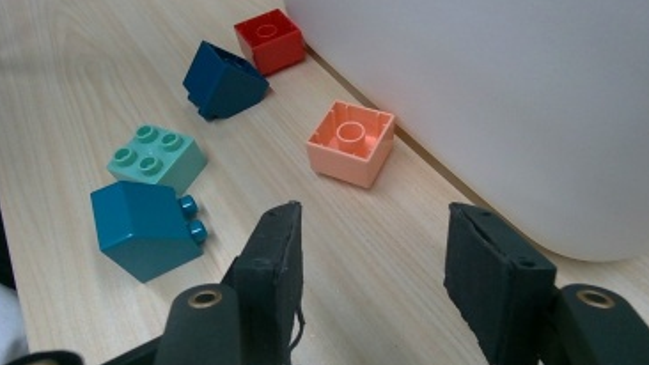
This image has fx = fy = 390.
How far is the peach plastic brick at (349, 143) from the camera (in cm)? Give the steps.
Actual span ≈ 3.6 cm
Endpoints: (339, 177), (361, 106)
Span in pixels = √((361 - 339)² + (177 - 106)²) = 74 px
Depth = focal length · actual span / span in pixels = 390 · 3.6 / 74 = 19.0 cm
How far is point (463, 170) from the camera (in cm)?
16.5
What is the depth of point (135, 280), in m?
0.169
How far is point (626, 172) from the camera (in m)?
0.108
